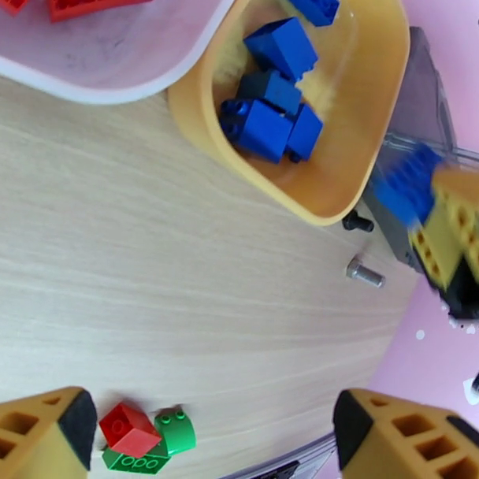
Query: Hit the red lego at (129, 432) from its left side, as seen in the image: would it move toward the picture's middle?
A) yes B) no
Result: A) yes
Query: If this photo were mirrored left to right, would the part of the adjoining yellow tray at (352, 85) end up on the left half?
A) yes B) no
Result: A) yes
Query: Which direction of camera yaw, left or right, would take the adjoining yellow tray at (352, 85) farther from the middle of the image?
A) right B) left
Result: B) left
Query: If the image were mistakenly rotated 180 degrees, which side of centre would the red lego at (129, 432) land on, left or right?
A) right B) left
Result: A) right
